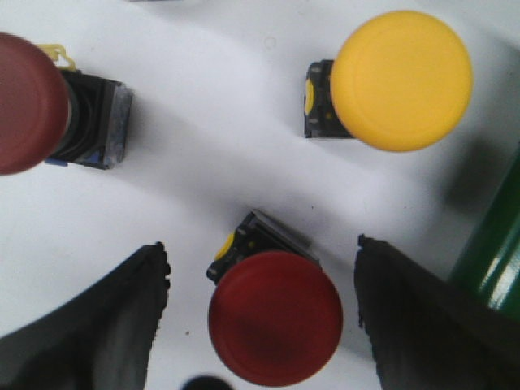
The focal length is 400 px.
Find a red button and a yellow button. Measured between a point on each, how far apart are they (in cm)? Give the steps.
Red button: at (277, 314), depth ≈ 11.1 cm
Yellow button: at (401, 79), depth ≈ 10.8 cm
Difference across the image ≈ 7.3 cm
Depth difference = 11.1 - 10.8 = 0.3 cm
Total distance = sqrt(difference across the image^2 + depth difference^2) = sqrt(7.3^2 + 0.3^2) = 7.3 cm
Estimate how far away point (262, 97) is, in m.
0.182
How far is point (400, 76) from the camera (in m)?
0.108
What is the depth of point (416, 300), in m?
0.086
